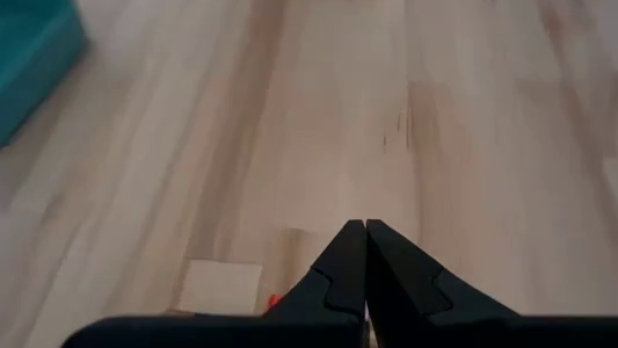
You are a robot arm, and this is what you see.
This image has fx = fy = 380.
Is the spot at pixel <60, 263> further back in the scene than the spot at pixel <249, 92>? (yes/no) No
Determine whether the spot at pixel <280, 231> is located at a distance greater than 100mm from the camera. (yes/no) Yes
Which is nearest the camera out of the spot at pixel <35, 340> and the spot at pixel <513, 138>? the spot at pixel <35, 340>
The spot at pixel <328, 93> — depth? Close to 290mm.
